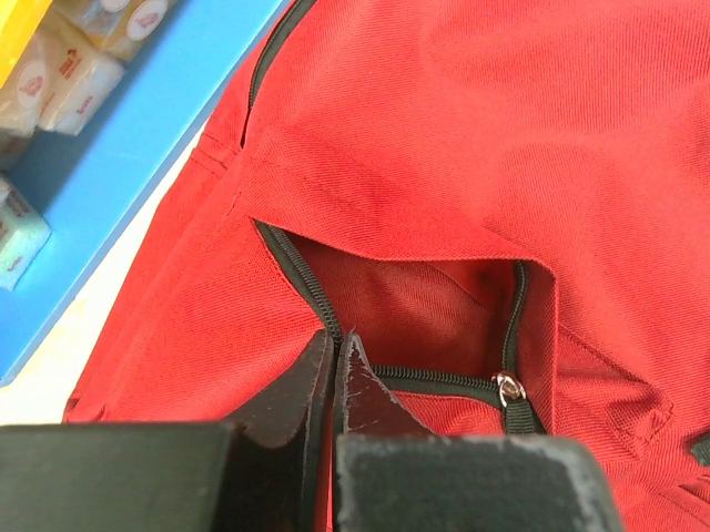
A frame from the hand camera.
What is the true 3D distance from pixel (413, 307) to pixel (269, 63), in inches?
~5 inches
Find the distance between pixel (305, 420) and the camera. Report lengths in inches.
~3 inches
From where this photo was taken, how far away is pixel (426, 329), in inches?
~8 inches
